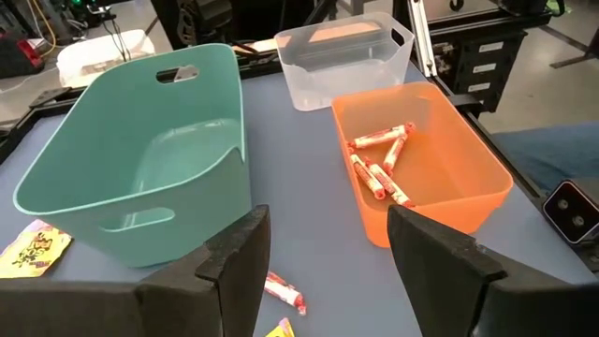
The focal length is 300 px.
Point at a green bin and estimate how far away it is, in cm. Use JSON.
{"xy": [140, 160], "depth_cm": 43.5}
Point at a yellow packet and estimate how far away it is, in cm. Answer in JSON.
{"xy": [34, 253], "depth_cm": 34.1}
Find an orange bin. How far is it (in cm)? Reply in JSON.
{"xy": [422, 160], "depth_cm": 36.4}
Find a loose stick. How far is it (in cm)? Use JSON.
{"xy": [284, 292], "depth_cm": 26.5}
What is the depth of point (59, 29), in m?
3.98
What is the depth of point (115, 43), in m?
1.55
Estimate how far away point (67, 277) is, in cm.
32.3
